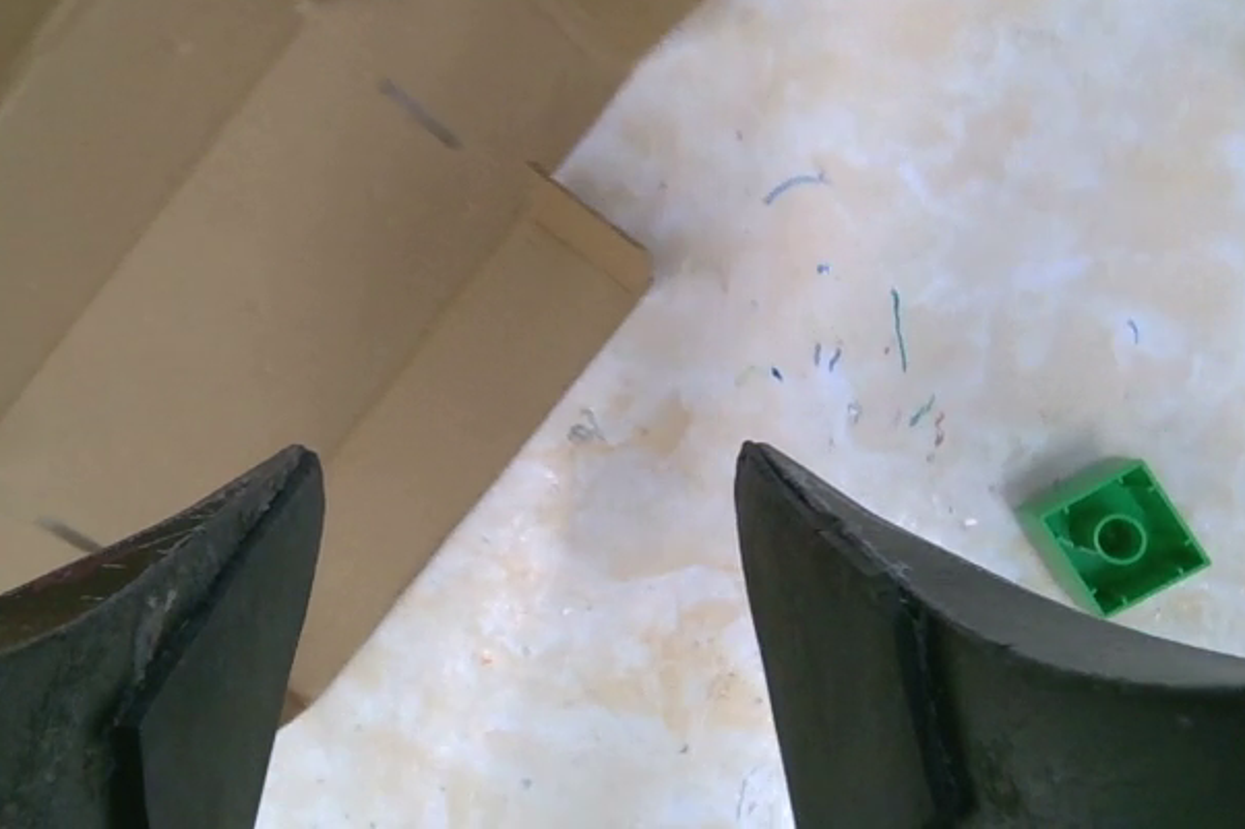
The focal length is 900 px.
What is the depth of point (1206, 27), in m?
0.264
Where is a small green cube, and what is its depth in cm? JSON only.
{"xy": [1103, 524], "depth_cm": 24.3}
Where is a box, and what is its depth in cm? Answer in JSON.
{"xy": [129, 224], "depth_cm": 27.2}
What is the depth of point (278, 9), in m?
0.263
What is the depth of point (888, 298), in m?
0.273
